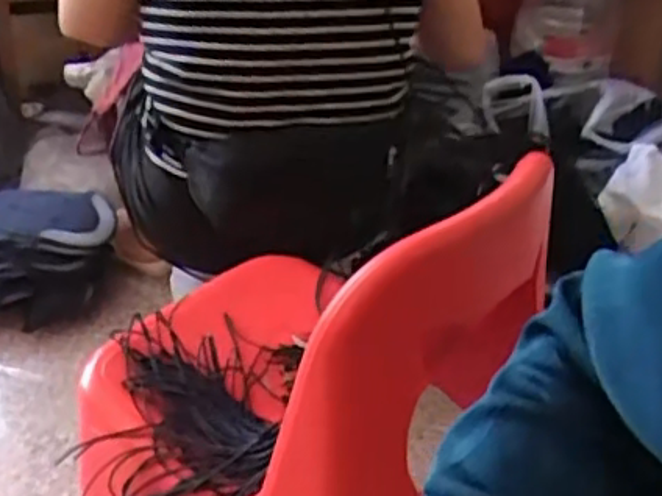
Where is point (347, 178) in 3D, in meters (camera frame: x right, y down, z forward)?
(0.022, -0.092, 1.158)

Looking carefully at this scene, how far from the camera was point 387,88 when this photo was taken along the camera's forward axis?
108.4 centimetres

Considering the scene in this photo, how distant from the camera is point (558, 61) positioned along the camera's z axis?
2.131m

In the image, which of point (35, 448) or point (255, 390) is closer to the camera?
point (255, 390)

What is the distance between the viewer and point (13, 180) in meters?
1.847

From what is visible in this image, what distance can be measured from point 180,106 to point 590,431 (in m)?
0.776

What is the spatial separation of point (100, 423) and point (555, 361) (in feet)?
1.756

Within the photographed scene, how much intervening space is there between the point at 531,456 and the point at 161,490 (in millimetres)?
455

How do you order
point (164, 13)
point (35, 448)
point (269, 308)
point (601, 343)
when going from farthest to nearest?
point (35, 448) → point (164, 13) → point (269, 308) → point (601, 343)

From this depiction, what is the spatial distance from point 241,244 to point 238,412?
410mm

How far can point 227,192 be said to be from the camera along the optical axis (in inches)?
41.76

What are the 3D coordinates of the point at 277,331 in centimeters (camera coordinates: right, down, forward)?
(-5.8, 8.9, 92.7)

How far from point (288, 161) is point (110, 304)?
582mm

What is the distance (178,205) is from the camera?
1.089 metres

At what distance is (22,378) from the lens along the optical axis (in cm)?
132.1

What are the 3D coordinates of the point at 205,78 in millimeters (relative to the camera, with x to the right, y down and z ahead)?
(-150, -203, 1038)

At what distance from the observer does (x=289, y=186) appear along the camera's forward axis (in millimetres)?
1110

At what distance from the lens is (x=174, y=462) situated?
0.744 metres

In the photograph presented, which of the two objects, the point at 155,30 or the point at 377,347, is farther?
the point at 155,30

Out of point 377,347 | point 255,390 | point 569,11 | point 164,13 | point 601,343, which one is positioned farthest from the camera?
point 569,11

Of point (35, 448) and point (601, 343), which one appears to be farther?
point (35, 448)

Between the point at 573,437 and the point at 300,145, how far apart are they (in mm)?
729

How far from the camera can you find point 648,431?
0.341 metres
